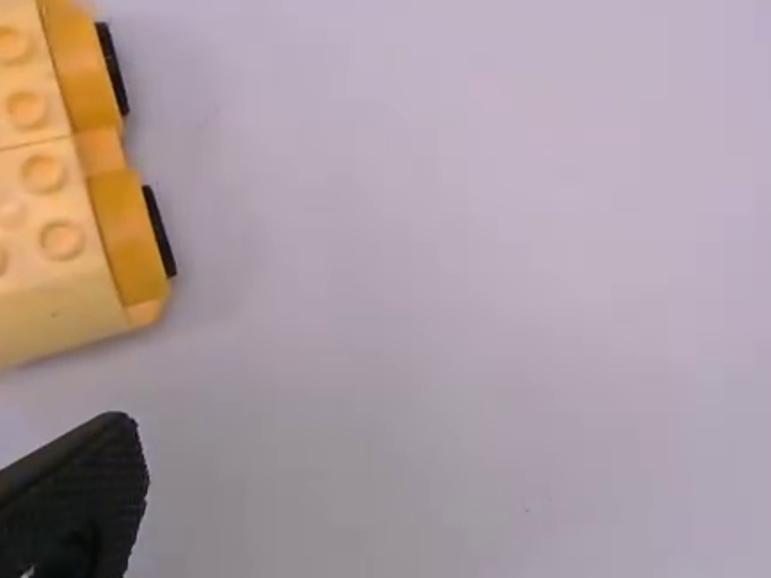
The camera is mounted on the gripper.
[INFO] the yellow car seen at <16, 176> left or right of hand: left
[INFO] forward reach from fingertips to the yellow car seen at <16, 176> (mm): 73
